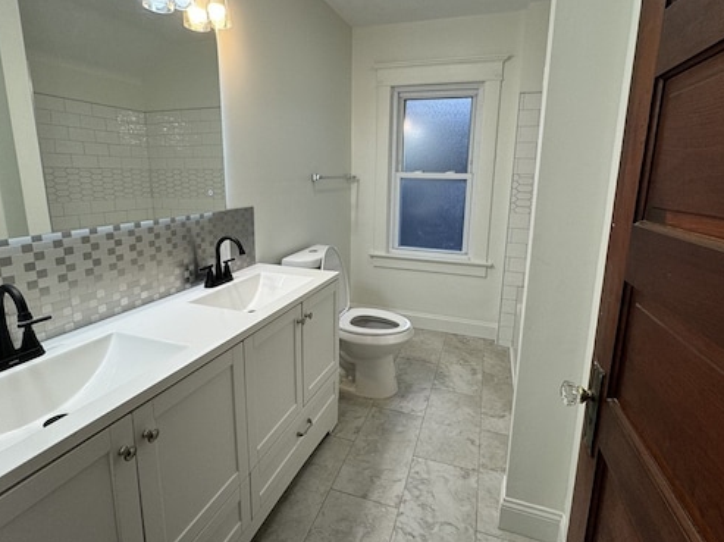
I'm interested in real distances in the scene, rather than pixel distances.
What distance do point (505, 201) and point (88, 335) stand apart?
8.61ft

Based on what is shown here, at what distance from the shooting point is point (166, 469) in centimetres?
96

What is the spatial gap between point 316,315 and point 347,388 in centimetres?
94

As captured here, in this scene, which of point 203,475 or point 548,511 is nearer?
point 203,475

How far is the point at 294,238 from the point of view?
232cm

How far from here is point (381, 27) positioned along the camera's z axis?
2727 mm

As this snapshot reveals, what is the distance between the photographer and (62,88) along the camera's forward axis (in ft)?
3.55

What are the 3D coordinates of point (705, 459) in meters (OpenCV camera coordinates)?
(0.40, 0.21, 0.44)

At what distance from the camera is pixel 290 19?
2.03 m

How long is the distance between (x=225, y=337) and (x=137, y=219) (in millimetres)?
613

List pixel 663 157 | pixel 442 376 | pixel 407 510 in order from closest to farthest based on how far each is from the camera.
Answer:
pixel 663 157
pixel 407 510
pixel 442 376

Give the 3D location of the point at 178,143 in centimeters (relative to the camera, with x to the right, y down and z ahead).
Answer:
(-75, -53, 150)

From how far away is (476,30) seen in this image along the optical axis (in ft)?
8.25

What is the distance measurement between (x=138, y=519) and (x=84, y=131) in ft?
3.64

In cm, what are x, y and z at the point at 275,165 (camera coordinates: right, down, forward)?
(-48, -60, 204)

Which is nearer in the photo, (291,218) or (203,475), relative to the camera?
(203,475)

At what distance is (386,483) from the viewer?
67.2 inches

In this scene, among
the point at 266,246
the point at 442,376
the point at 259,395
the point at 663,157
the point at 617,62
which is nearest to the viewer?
the point at 663,157

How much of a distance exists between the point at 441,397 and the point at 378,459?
65cm

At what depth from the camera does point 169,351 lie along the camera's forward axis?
1.09m

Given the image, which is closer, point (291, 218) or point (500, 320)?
point (291, 218)

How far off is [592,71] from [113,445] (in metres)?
1.52

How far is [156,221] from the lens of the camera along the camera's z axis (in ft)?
4.70
